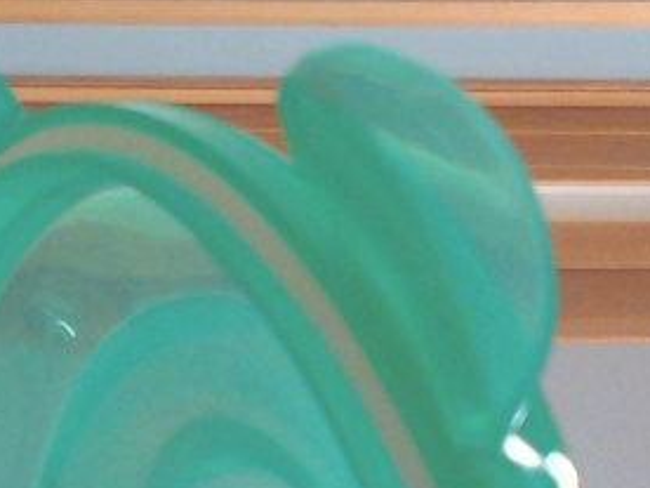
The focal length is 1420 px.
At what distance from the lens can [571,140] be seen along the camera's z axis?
2.155 meters

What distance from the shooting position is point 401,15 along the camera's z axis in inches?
42.45

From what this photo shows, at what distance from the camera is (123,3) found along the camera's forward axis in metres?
1.043

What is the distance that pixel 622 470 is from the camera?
2.479 metres

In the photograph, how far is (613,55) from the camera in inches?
77.20

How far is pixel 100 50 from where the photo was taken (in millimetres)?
1592

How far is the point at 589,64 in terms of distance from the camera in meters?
1.984

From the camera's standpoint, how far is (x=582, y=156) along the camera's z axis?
2154 millimetres
